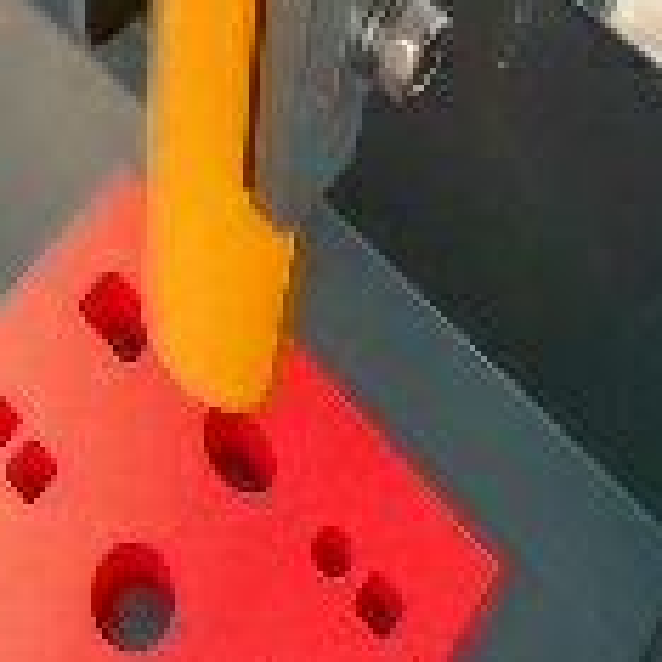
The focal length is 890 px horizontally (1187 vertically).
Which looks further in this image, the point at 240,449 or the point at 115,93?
the point at 115,93

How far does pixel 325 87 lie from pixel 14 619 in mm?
296

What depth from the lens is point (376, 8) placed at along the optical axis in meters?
0.113

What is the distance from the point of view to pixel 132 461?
15.46 inches

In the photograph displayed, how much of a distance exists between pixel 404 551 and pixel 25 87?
0.993 ft

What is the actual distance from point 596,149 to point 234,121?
0.305 meters

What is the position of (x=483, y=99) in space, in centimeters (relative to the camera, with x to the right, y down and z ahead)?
(7.1, -8.4, 43.6)

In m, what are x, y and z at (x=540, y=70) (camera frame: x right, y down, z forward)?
(0.093, -0.089, 0.416)

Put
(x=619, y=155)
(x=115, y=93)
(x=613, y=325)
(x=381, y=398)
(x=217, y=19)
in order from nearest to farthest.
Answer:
(x=217, y=19) → (x=619, y=155) → (x=613, y=325) → (x=381, y=398) → (x=115, y=93)

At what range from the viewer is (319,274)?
1.646ft

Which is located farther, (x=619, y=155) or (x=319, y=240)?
(x=319, y=240)

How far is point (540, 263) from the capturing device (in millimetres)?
459

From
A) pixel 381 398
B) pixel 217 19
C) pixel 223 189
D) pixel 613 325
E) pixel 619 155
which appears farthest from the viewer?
pixel 381 398

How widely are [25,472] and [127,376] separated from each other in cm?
5.7

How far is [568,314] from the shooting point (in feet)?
1.515

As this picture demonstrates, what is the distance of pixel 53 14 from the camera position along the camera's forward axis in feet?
1.754

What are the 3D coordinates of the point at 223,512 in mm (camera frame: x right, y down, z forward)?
(-48, 60, 393)

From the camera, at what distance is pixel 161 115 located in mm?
154

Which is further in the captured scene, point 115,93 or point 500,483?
point 115,93

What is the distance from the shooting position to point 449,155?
46.0 cm

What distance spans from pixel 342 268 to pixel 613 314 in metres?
0.140

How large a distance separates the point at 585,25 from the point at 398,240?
0.142 metres

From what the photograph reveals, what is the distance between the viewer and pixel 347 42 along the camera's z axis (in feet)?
0.374
